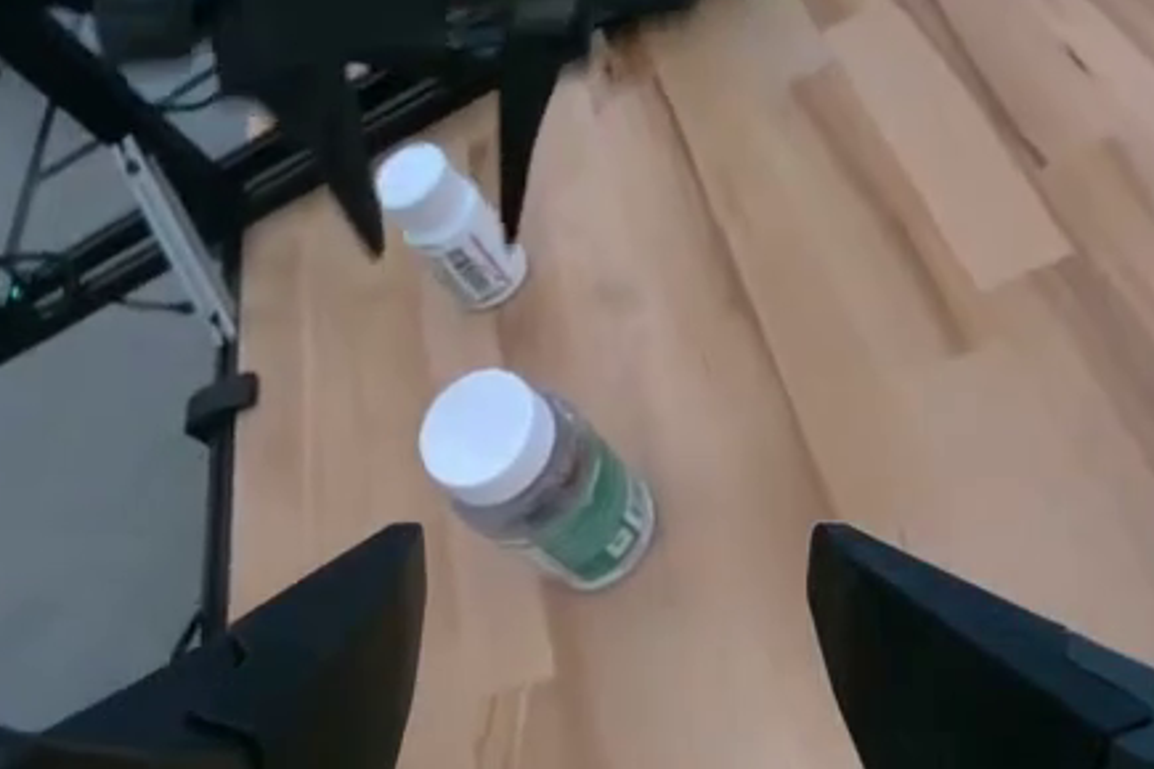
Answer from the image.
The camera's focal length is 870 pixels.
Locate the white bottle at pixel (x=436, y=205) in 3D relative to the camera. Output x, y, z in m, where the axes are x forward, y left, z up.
[0.447, 0.055, 0.105]

